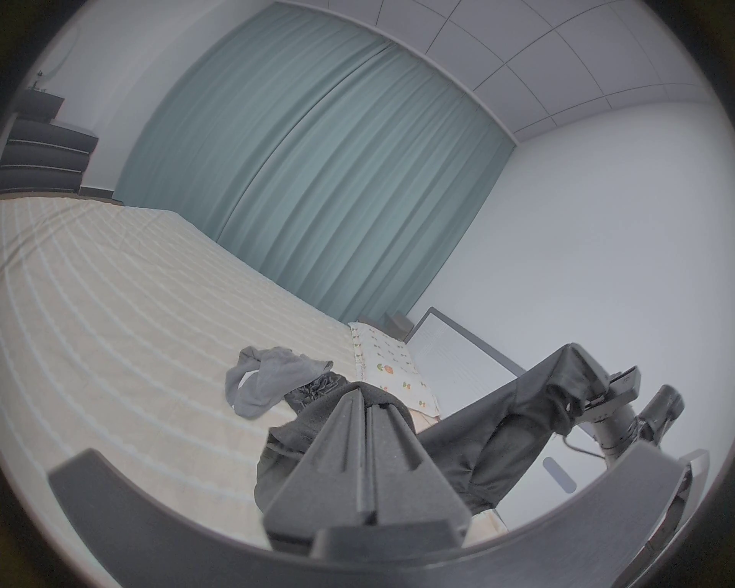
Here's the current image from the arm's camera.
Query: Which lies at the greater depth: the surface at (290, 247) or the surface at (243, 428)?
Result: The surface at (290, 247).
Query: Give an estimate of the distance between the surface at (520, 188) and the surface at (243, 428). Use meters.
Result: 2.09 m.
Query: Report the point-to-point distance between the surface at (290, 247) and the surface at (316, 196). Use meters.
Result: 0.45 m.
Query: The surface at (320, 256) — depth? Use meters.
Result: 1.51 m.
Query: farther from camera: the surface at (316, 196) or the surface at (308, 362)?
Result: The surface at (316, 196).
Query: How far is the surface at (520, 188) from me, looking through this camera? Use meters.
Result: 1.23 m.
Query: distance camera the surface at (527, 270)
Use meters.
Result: 0.88 m.
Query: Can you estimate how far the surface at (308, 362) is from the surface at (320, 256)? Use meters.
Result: 1.11 m.
